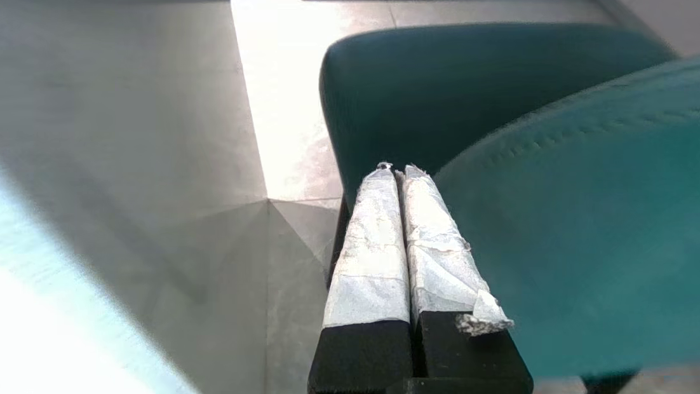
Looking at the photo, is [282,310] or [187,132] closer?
[187,132]

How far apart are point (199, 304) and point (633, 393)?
0.909 m

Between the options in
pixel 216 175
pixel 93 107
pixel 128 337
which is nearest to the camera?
pixel 93 107

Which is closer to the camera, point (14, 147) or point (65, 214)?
point (14, 147)

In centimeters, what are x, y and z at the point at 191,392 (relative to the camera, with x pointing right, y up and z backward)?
(-14.2, -17.6, -36.8)

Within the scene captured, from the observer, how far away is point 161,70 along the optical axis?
322 mm

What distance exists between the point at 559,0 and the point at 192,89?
7.013 ft

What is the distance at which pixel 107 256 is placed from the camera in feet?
0.737

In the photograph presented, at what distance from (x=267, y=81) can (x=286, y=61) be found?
13.7cm

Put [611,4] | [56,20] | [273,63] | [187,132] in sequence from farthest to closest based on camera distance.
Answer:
1. [611,4]
2. [273,63]
3. [187,132]
4. [56,20]

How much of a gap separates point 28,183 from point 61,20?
0.263 feet

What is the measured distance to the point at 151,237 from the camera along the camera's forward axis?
0.287m

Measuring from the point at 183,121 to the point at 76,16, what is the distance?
175mm

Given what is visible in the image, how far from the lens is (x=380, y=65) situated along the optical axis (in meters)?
0.437

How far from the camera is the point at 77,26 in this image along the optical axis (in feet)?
0.666

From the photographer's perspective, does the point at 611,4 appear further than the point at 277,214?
Yes

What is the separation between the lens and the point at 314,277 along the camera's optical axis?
3.192ft

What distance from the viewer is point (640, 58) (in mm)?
464

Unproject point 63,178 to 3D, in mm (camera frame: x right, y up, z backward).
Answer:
(-129, 8, -188)

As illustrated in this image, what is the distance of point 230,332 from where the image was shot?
531mm

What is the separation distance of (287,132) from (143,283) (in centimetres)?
106.5

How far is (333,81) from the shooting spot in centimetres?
44.5

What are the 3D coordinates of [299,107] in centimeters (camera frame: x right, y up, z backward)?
(-16.7, 29.9, -138.5)
